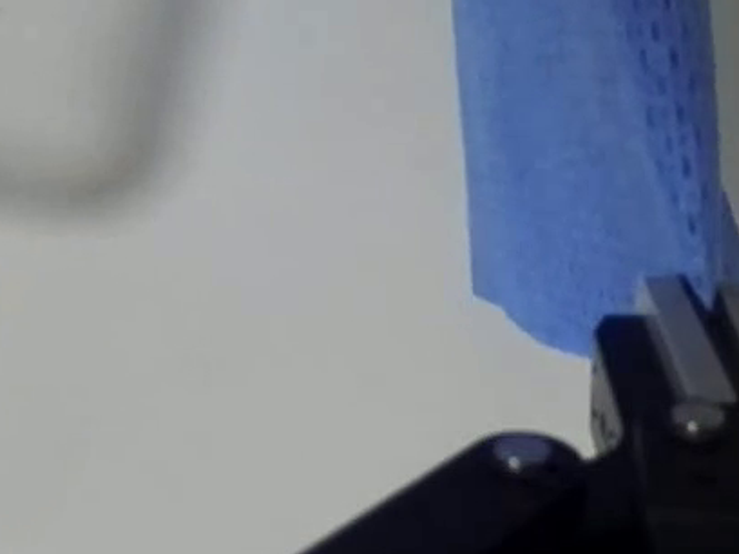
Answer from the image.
- Checking: how far is the point at <413, 22> from my camera right now?
- It's about 33.9 cm away.
- How far is the point at <13, 69> from where the picture was taken?
- I'd say 33.1 cm.
- how far is it the point at <410, 42> to the point at <180, 395>
- Estimated: 12.7 cm.
- Let me check the distance from the point at <13, 69> to the point at <209, 84>.
- Best guess: 4.7 cm.
- If you measured from the camera, would the point at <410, 42> or the point at <180, 395> be closer?
- The point at <410, 42> is nearer.
- How far back from the lens is the point at <209, 84>?
- Depth: 34.0 cm.
